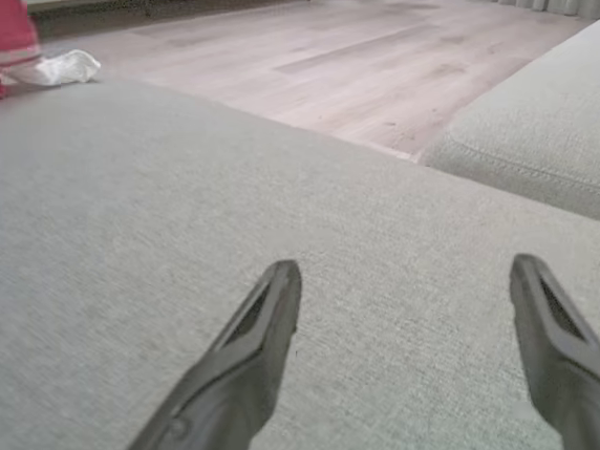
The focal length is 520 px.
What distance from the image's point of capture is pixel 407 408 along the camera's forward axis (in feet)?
0.558

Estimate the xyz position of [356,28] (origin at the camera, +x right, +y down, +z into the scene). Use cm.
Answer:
(26.7, -92.6, 245.0)

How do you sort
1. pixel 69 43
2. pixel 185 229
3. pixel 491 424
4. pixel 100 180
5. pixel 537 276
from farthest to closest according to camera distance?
pixel 69 43 → pixel 100 180 → pixel 185 229 → pixel 491 424 → pixel 537 276

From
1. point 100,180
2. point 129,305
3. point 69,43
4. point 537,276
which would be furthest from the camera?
point 69,43

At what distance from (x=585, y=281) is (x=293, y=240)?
145 mm

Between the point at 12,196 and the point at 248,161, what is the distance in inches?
5.14

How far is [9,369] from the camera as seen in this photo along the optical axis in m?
0.201

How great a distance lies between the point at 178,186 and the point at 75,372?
14.2 centimetres

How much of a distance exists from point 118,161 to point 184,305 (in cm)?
15.9

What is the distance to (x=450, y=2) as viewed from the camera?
10.539 ft

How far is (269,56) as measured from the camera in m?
2.019

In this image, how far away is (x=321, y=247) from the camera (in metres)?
0.256

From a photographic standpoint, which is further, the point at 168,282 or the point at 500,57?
the point at 500,57

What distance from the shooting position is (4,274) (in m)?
0.248

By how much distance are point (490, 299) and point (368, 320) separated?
57 mm

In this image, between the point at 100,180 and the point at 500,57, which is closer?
the point at 100,180

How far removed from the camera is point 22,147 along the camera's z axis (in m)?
0.371

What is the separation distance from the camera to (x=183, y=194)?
30.7cm

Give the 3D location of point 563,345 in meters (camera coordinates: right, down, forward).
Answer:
(0.041, 0.019, 0.075)

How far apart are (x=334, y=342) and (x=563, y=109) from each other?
43.4 cm

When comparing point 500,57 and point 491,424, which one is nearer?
point 491,424

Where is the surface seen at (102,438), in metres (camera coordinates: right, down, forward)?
(-0.061, 0.067, 0.173)

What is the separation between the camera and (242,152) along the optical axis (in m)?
0.368
